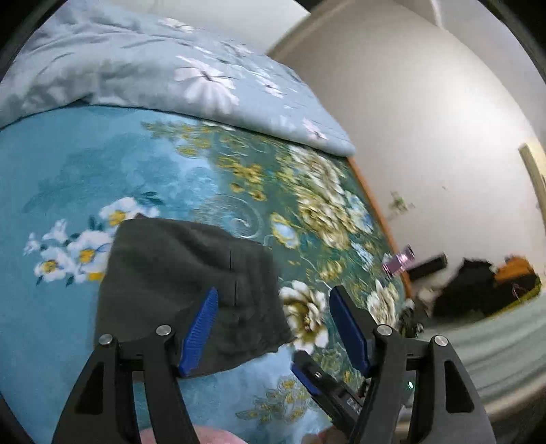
Could you check which is nearer to the camera, the spot at pixel [344, 163] or the spot at pixel [118, 206]?
the spot at pixel [118, 206]
If you measured straight from the spot at pixel [344, 163] to the spot at pixel [182, 217] with a ruler, what would you get? No need to be exact. Spell it out.
ninety-two centimetres
Guess how far the spot at pixel [182, 217] is from the lens. No need to be exact. Spell it out.
thirty-three centimetres
Distance, the spot at pixel [118, 206] to the spot at pixel [179, 372]? No need to be exact. Spell it out.
thirty centimetres
So which is further, the spot at pixel [149, 316] or the spot at pixel [402, 342]?
the spot at pixel [149, 316]
